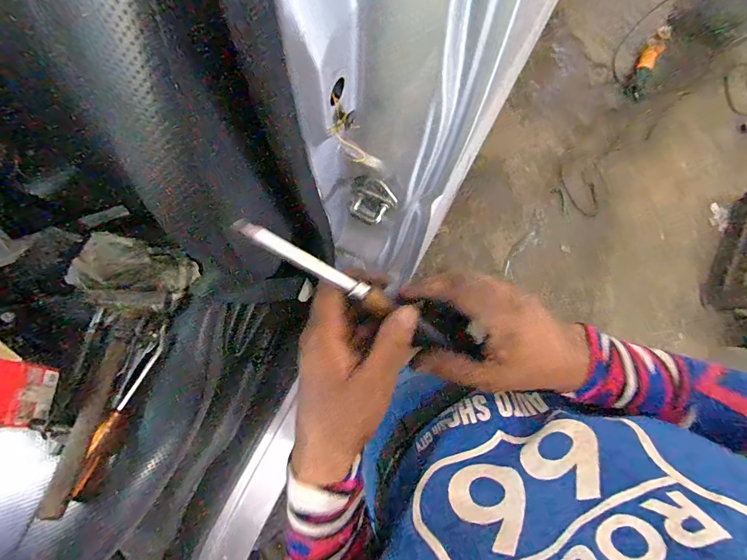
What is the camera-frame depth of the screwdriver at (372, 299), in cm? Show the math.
Opposite edges: (233, 229), (469, 330)
Real size across the line of sight ≈ 17.6 cm
Size in the image = √((469 - 233)² + (330 - 229)²) = 257 px
Focal length ≈ 380 px
Depth = focal length · real size / size in the image = 380 · 17.6 / 257 = 26.0 cm
